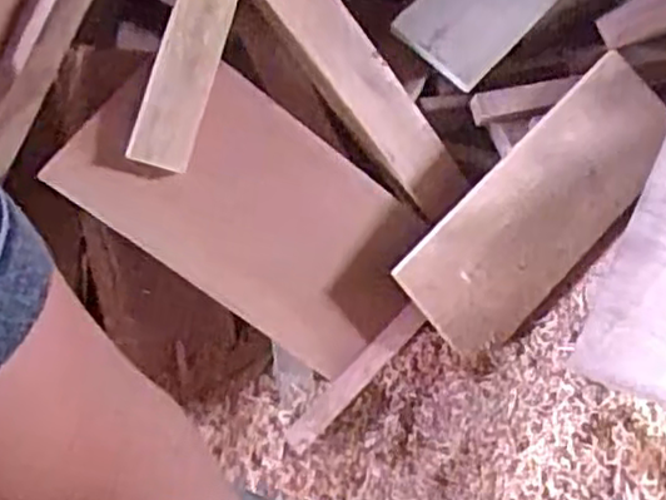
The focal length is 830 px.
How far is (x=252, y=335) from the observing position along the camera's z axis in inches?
55.46

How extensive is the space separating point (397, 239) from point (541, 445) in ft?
1.345

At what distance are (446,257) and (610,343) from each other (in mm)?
299

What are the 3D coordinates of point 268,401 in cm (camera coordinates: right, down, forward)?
(-9.2, 23.8, 136.2)

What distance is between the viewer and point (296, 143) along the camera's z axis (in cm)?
138.0

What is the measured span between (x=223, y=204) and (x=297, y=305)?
0.654 ft

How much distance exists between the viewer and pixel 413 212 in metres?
1.388

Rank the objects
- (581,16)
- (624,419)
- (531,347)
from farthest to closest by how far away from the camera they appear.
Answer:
(581,16) → (531,347) → (624,419)

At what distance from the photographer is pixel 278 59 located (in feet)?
4.416

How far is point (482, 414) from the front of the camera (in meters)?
1.245

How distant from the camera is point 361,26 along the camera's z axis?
139.7 cm

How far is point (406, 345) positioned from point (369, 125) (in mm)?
362

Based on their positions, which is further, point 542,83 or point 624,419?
point 542,83

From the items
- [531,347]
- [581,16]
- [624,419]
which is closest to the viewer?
[624,419]

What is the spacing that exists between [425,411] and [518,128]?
0.504 meters

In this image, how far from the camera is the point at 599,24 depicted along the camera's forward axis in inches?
53.10

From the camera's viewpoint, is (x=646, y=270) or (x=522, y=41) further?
(x=522, y=41)

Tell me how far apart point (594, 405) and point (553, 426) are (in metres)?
0.071

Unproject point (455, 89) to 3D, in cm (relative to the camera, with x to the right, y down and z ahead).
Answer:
(21.3, -27.6, 141.3)

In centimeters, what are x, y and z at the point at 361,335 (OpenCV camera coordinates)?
(5.1, 13.4, 133.6)

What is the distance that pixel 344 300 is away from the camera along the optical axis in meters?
1.349

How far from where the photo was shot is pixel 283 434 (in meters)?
1.295

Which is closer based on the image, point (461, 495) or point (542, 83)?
point (461, 495)
